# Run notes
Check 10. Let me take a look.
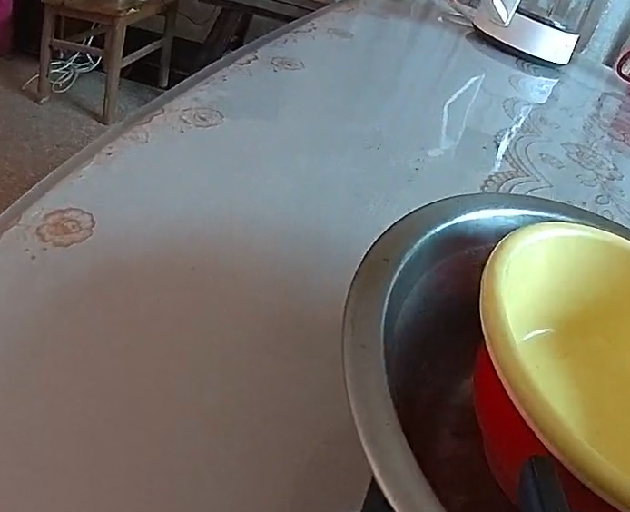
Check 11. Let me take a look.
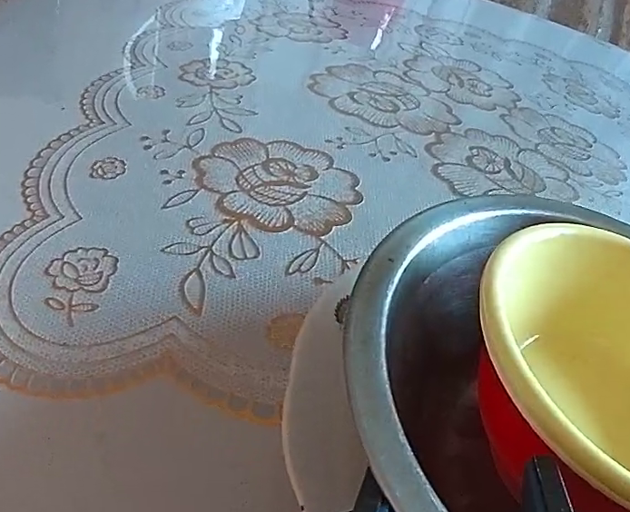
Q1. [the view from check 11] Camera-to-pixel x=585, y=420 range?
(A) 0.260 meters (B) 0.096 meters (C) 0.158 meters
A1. (C) 0.158 meters

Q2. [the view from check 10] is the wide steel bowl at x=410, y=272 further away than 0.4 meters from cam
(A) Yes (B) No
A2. (B) No

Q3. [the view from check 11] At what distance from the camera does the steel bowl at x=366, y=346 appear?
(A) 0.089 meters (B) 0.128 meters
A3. (B) 0.128 meters

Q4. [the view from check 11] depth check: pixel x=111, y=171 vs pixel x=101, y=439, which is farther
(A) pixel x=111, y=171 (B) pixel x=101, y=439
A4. (A) pixel x=111, y=171

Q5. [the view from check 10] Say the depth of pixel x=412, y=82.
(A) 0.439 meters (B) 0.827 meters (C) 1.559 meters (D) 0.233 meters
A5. (A) 0.439 meters

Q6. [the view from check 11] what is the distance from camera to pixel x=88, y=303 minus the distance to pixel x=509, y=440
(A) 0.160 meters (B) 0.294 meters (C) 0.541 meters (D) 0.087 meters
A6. (D) 0.087 meters

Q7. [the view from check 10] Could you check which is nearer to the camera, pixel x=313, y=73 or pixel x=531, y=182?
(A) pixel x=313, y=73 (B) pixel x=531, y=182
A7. (B) pixel x=531, y=182

